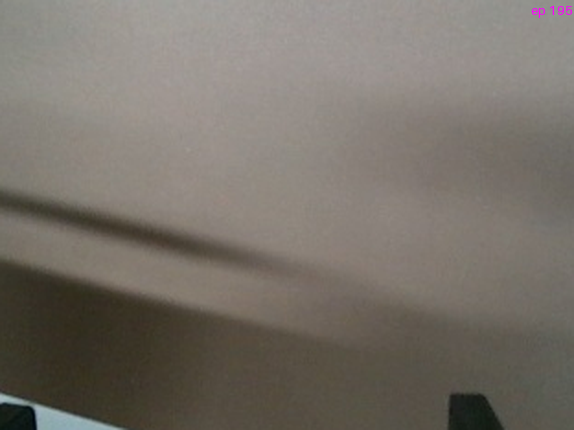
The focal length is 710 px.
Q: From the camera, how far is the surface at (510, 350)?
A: 268 millimeters
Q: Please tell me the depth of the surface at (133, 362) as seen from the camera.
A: 301 millimeters
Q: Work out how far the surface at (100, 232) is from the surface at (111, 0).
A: 91 millimeters
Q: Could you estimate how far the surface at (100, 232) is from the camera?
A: 286 millimeters
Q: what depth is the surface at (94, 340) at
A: 302 millimeters
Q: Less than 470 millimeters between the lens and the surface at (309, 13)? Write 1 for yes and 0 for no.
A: 1
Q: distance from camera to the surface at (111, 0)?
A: 257 millimeters
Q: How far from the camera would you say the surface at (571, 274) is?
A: 255 millimeters
